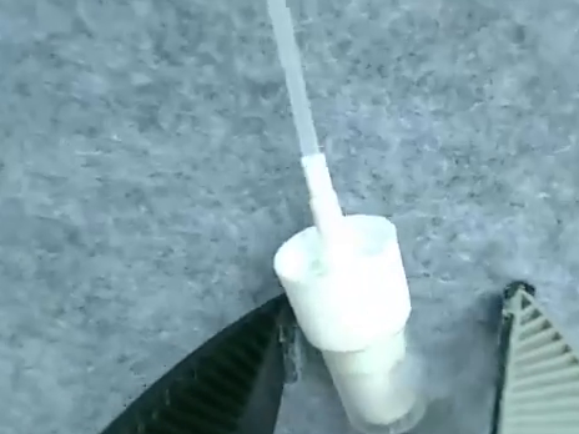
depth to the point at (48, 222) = 12.5 cm.
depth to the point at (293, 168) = 11.3 cm.
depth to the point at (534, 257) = 11.2 cm.
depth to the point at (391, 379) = 11.9 cm.
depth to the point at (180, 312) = 12.8 cm.
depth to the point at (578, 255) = 11.0 cm.
